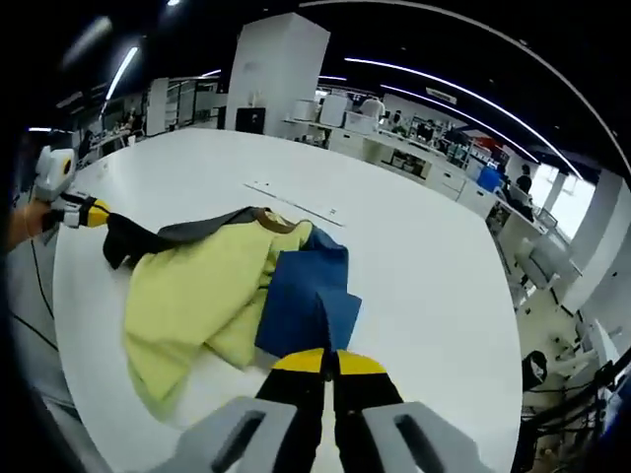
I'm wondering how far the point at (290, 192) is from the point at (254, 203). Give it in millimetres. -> Just about 104 mm.
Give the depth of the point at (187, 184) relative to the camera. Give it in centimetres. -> The depth is 46.0 cm.
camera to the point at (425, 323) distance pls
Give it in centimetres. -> I'd say 26.9 cm.
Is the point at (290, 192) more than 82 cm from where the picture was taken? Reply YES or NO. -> NO
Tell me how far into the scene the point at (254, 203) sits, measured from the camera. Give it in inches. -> 17.0 in, roughly.
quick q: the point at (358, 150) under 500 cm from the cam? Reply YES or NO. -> YES
